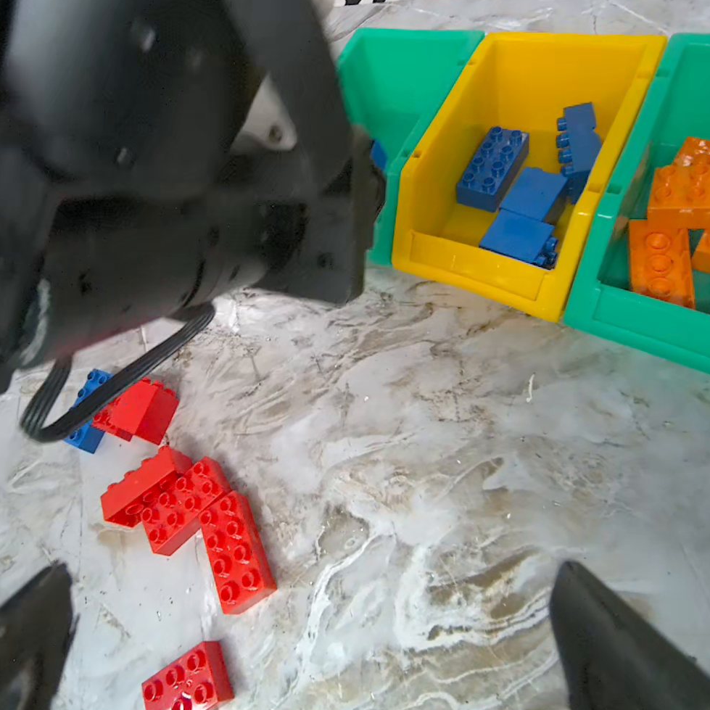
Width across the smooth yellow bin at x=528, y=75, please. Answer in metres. 0.121m
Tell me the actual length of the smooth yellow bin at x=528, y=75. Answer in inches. 7.2in
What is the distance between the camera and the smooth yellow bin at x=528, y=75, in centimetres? 37.1cm
